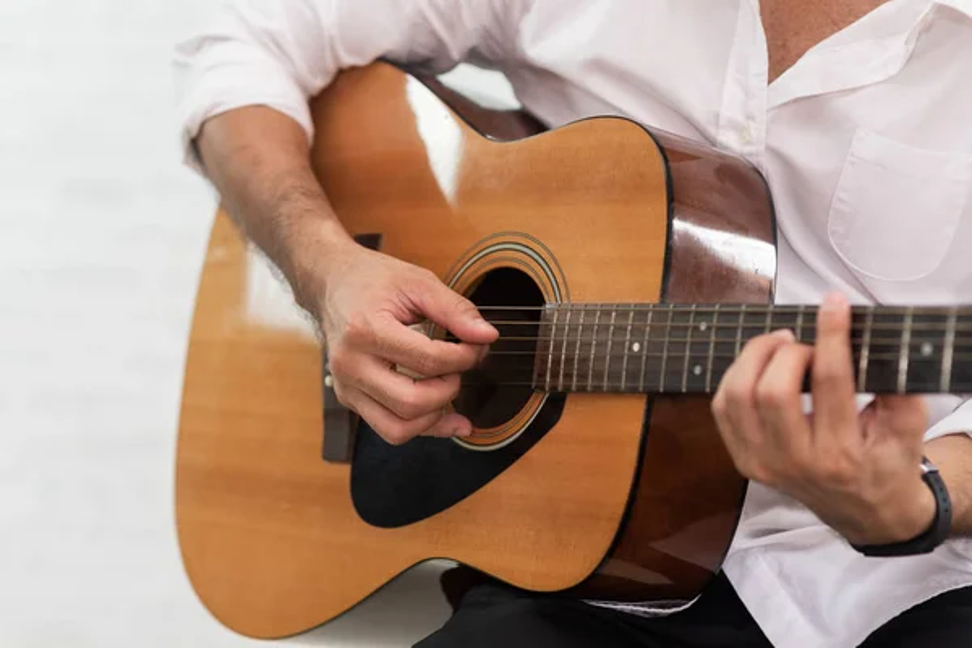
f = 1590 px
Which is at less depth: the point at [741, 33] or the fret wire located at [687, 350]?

the fret wire located at [687, 350]

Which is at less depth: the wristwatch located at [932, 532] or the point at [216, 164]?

the wristwatch located at [932, 532]

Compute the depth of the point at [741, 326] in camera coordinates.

approx. 96.5 cm

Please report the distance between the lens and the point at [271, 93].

approx. 134.6 cm

